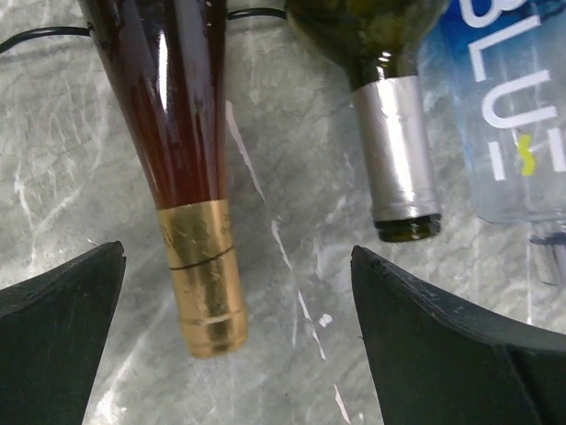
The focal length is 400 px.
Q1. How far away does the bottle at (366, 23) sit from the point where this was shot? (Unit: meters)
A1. 0.158

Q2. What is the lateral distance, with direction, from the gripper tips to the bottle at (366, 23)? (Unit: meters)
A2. right 0.051

